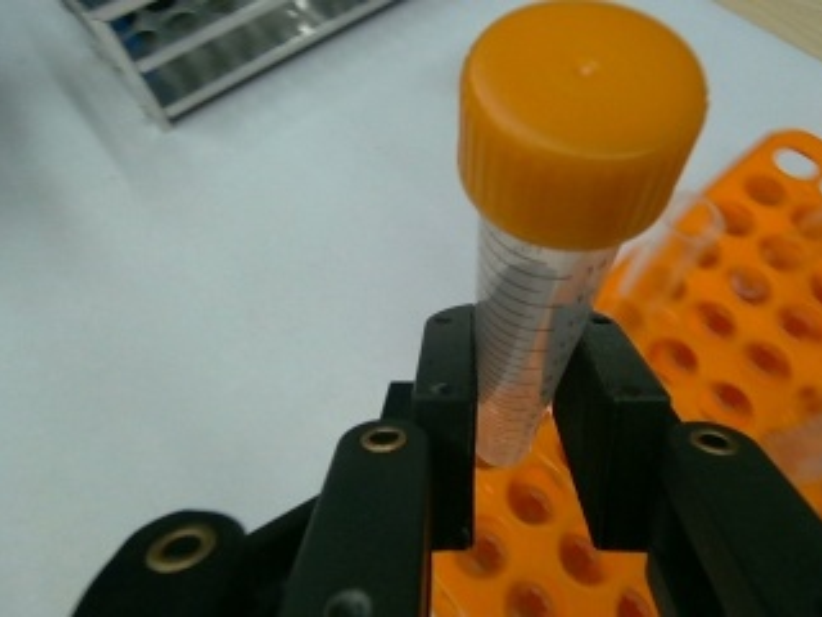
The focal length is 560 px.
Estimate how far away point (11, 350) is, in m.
0.26
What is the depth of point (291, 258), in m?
0.28
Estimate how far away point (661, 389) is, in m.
0.07
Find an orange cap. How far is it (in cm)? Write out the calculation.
Pixel: (581, 83)
Opposite edges: (461, 125), (699, 125)
Size in the image = 699 - 461 = 238 px
Real size ≈ 1.7 cm
Depth = focal length * real size / size in the image = 560 * 1.7 / 238 = 4.0 cm
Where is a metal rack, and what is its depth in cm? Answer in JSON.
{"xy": [186, 47], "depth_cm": 29.6}
